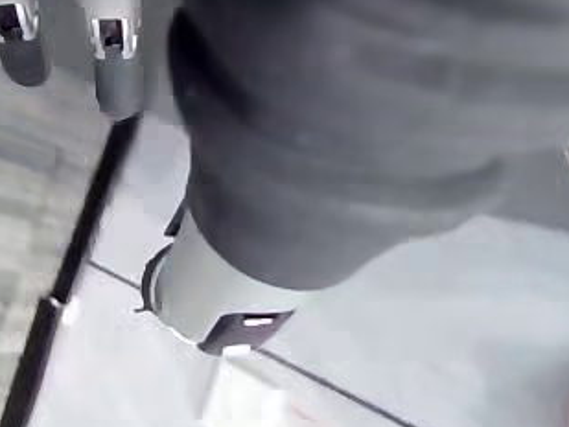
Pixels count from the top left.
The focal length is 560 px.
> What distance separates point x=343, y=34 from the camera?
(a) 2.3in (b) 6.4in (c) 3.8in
c
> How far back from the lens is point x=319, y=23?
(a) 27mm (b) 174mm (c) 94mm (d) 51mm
c
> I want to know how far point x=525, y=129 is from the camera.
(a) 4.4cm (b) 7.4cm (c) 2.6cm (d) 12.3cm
d
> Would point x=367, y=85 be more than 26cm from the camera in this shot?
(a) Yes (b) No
b
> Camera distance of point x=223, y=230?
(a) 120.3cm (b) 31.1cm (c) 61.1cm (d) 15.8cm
d
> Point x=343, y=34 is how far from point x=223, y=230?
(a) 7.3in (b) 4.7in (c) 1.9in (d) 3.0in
d
